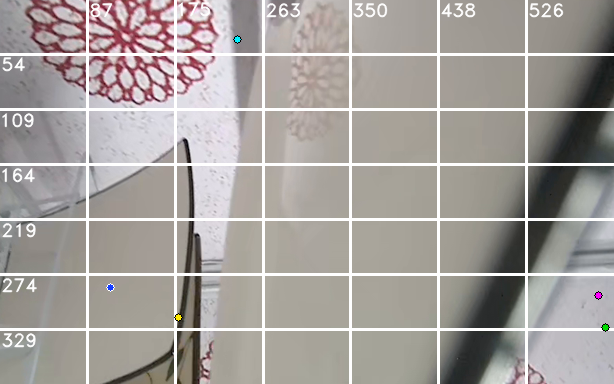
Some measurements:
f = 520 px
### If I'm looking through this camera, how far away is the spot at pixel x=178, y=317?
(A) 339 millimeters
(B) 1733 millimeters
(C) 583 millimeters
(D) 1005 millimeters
(A)

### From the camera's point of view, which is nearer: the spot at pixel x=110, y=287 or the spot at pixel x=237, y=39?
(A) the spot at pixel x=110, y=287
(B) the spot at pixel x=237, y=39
(A)

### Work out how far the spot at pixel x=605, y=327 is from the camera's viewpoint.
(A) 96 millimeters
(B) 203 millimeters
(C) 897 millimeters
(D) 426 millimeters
(C)

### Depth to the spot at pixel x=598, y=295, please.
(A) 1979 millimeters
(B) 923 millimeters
(B)

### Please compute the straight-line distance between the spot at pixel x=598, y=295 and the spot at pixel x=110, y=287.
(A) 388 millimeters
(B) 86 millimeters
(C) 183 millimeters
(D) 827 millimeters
(D)

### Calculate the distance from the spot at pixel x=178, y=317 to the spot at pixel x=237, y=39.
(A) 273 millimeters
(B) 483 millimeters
(A)

